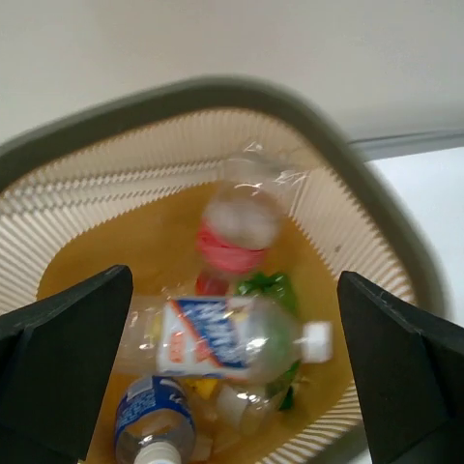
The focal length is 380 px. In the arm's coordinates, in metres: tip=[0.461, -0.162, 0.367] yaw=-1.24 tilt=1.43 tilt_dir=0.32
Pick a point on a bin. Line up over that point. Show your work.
Bin: pixel (103, 188)
Going straight down, the gripper lands at: (227, 364)
Error right in the image ≈ -0.100 m
Error up in the image ≈ 0.116 m
Image right, in the arm's axes = (cos(yaw), sin(yaw)) = (cos(-1.24), sin(-1.24)) = (0.325, -0.946)
Image up, in the arm's axes = (-sin(yaw), cos(yaw)) = (0.946, 0.325)
Move = error right * image right + error up * image up = -0.100 * (0.325, -0.946) + 0.116 * (0.946, 0.325) = (0.077, 0.132) m
Target = tip + move = (0.461, -0.162) + (0.077, 0.132) = (0.538, -0.030) m
Length of the move = sqrt(0.077^2 + 0.132^2) = 0.153 m
Lined up before moving (within 0.02 m)? 0.153 >= 0.02, so no
